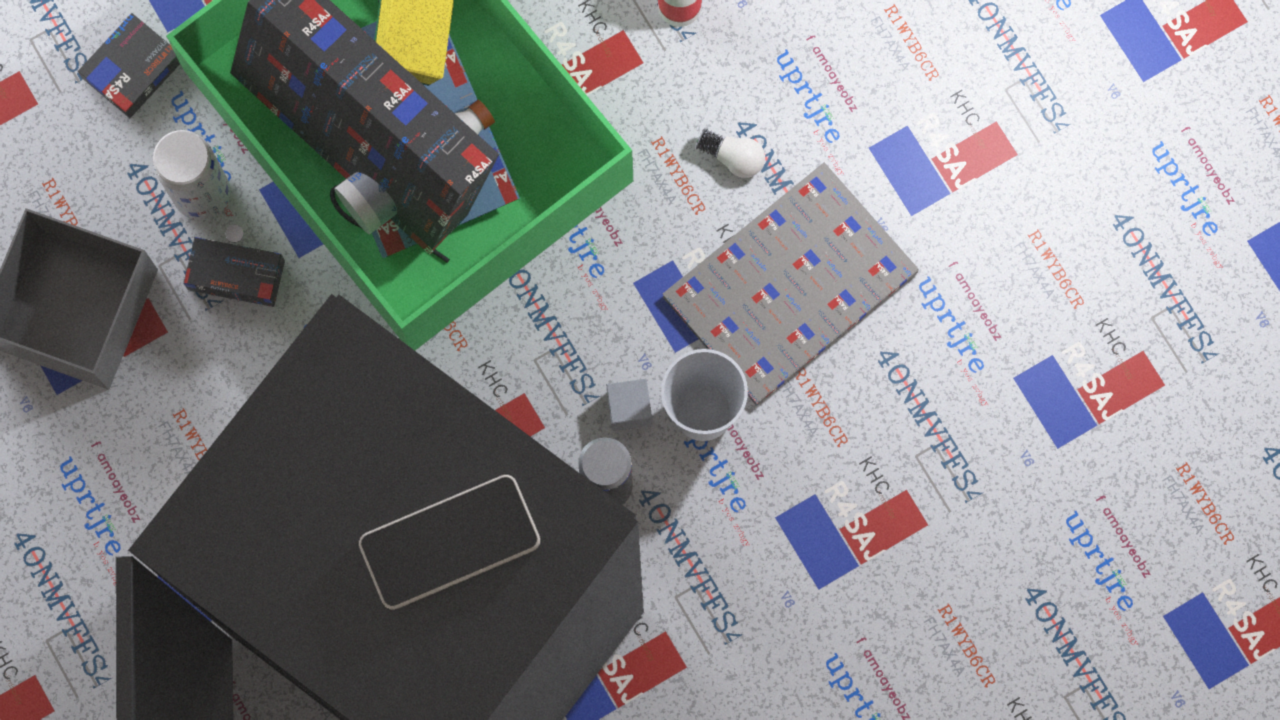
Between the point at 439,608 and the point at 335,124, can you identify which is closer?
the point at 439,608

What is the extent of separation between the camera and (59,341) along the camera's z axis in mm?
3168

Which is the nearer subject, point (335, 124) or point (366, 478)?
point (366, 478)

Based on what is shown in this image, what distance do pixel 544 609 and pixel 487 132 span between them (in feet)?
2.608

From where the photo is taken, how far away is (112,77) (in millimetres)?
3203

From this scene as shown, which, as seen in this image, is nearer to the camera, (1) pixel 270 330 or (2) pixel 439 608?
(2) pixel 439 608

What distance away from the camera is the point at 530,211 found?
3193 millimetres

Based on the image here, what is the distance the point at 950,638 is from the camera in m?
3.097

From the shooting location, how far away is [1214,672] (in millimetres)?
3087

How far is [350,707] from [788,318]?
2.757ft

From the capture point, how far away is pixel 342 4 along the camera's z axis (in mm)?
3243

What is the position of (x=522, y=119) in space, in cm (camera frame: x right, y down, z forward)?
(-12.6, -25.8, 321.4)

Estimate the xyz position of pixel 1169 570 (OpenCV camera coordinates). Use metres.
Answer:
(0.548, 0.218, 3.109)

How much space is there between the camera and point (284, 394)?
254.8 centimetres

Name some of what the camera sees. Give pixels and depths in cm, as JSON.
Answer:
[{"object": "jar", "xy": [191, 175], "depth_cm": 306.2}, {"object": "bin", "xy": [71, 297], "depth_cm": 317.8}]

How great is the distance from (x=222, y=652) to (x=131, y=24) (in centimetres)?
69.2

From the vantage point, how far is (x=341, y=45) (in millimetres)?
2976

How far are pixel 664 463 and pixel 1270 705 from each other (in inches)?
26.40
